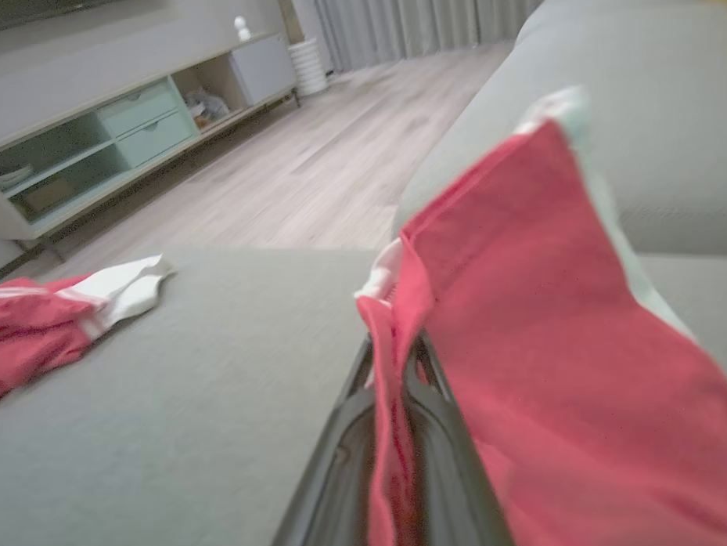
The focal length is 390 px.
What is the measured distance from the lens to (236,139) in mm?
2706

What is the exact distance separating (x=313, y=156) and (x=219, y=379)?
180.1 cm

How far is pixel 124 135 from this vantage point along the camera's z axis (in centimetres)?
195.2

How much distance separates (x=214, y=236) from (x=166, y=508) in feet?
4.664

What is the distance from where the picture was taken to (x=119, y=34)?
2.236 metres

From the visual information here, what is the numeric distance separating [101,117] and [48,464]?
2.047m

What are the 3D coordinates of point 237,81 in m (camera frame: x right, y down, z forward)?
(-0.765, -1.169, 2.513)

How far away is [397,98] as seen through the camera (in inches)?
94.82

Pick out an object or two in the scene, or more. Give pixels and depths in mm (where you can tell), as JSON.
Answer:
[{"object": "low cabinet", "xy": [101, 143], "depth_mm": 1905}, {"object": "shorts", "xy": [556, 346]}]

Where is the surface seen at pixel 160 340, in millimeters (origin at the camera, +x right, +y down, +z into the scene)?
(-180, 60, 349)

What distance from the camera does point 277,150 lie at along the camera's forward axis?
222.5cm

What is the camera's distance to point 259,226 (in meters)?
1.474

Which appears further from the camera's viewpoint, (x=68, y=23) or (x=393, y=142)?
(x=68, y=23)

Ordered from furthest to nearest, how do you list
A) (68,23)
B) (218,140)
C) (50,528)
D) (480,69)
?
(218,140)
(480,69)
(68,23)
(50,528)

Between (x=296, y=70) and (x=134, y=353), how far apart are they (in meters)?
3.171

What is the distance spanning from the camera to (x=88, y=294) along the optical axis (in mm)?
393

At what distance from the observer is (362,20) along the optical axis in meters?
3.414

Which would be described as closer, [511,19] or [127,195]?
[127,195]
